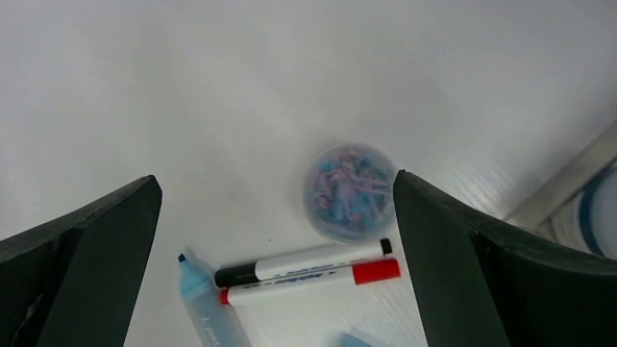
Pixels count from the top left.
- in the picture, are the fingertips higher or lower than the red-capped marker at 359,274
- Higher
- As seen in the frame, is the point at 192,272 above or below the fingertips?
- Below
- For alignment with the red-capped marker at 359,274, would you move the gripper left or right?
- Right
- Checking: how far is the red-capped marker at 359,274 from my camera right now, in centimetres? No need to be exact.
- 27 cm
